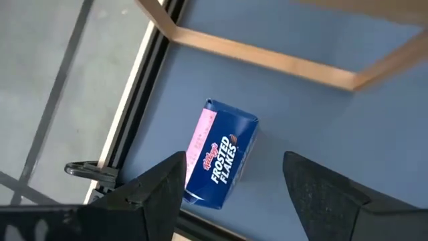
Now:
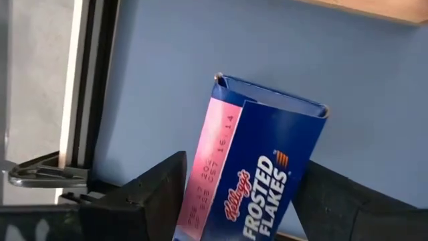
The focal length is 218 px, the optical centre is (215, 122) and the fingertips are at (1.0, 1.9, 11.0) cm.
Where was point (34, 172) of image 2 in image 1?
[81, 168]
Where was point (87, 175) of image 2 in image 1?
[117, 174]
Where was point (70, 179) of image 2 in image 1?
[105, 175]
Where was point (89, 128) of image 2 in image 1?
[126, 140]
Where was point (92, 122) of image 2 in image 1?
[129, 136]
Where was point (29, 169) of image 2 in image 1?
[79, 165]
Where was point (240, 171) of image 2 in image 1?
[213, 143]
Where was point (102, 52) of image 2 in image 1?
[146, 90]
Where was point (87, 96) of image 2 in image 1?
[131, 117]
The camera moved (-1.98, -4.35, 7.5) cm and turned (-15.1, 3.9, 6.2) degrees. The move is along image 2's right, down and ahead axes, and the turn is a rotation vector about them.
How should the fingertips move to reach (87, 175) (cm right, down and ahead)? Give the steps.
Same point in image 1: (117, 174)
Lens distortion: small
Corrected for the turn = (117, 174) rotated by (15.1, -3.9, -6.2) degrees = (105, 127)
Disparity in y = 127 − 175 = -48 px
Pixels from centre = 127 − 122 = 5 px
Depth = (focal length × move down − pixels from centre × move ahead) ÷ disparity = (218 × (-4.35) − 5 × 7.5) ÷ (-48) = (-948.3 − 37.5) ÷ (-48) = -985.8 ÷ (-48) = 20.5 cm
Right of the camera ≈ -12.3 cm
Down from the camera ≈ 5.1 cm
From the fingertips = (right, down, depth) − fingertips = (-12.3, 5.1, 20.5) − (1.0, 1.9, 11.0) = (-13.3, 3.2, 9.5) cm
Between the fingers? no
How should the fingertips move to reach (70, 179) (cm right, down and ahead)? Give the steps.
Same point in image 1: (105, 175)
Lens distortion: small
Corrected for the turn = (105, 175) rotated by (15.1, -3.9, -6.2) degrees = (93, 130)
Disparity in y = 130 − 179 = -49 px
Pixels from centre = 130 − 122 = 8 px
Depth = (focal length × move down − pixels from centre × move ahead) ÷ disparity = (218 × (-4.35) − 8 × 7.5) ÷ (-49) = (-948.3 − 60) ÷ (-49) = -1008.3 ÷ (-49) = 20.6 cm
Right of the camera ≈ -13.9 cm
Down from the camera ≈ 5.4 cm
From the fingertips = (right, down, depth) − fingertips = (-13.9, 5.4, 20.6) − (1.0, 1.9, 11.0) = (-14.9, 3.5, 9.6) cm
Between the fingers? no
